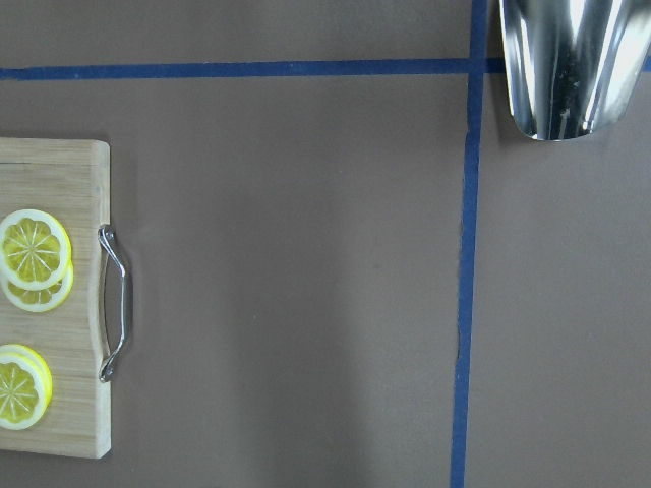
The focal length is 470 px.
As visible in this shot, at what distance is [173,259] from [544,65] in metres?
0.290

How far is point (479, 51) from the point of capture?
1.049ft

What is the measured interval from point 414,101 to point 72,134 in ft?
0.838

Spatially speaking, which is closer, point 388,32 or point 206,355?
point 388,32

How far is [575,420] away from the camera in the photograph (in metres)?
0.335

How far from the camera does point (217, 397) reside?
363mm

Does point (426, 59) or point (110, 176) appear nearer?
point (426, 59)

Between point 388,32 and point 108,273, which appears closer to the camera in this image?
point 388,32

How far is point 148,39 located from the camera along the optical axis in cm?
34.3

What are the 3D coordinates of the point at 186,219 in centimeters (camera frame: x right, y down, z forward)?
(-10.5, -1.8, 35.2)

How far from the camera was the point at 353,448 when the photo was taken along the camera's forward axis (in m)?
0.355

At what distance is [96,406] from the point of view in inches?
14.16

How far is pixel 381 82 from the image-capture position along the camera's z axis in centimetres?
32.8

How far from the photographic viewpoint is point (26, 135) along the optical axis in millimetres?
360

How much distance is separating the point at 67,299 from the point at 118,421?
0.348ft

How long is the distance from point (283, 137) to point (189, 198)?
8.4 centimetres

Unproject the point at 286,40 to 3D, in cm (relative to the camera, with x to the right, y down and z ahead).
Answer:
(-2.9, -14.3, 33.2)

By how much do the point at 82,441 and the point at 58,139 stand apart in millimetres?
233

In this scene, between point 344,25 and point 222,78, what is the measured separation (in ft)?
0.310

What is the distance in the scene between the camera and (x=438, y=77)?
1.062ft

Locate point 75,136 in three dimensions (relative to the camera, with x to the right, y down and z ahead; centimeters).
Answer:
(-19.0, -8.0, 35.5)
